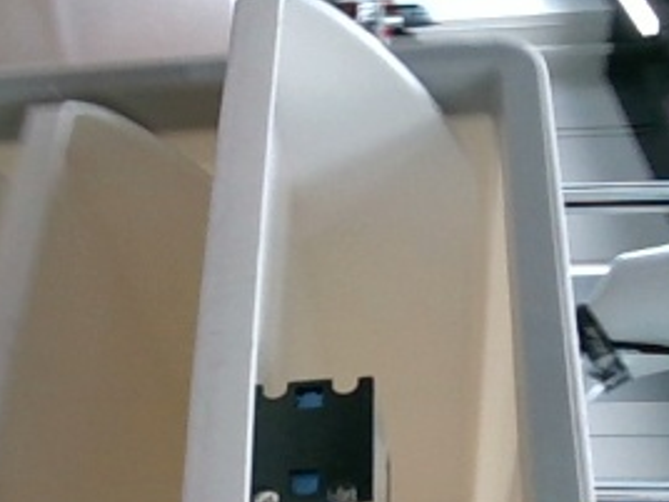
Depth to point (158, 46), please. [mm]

~975 millimetres

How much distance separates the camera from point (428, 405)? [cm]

~27.1 centimetres

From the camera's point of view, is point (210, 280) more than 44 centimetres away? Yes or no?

no

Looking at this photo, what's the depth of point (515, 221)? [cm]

~24.2 centimetres

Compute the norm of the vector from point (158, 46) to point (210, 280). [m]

~0.828 metres

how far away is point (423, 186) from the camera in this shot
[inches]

~10.6 inches

